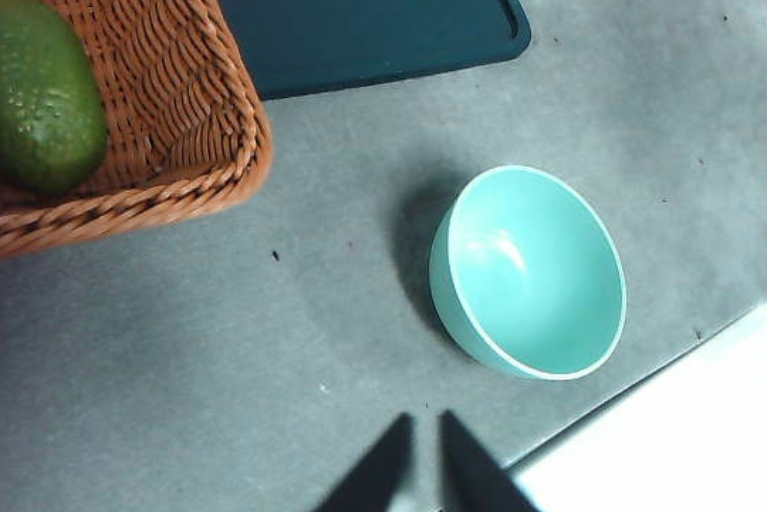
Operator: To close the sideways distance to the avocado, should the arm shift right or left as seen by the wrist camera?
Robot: left
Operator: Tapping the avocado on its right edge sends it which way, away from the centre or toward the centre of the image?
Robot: away from the centre
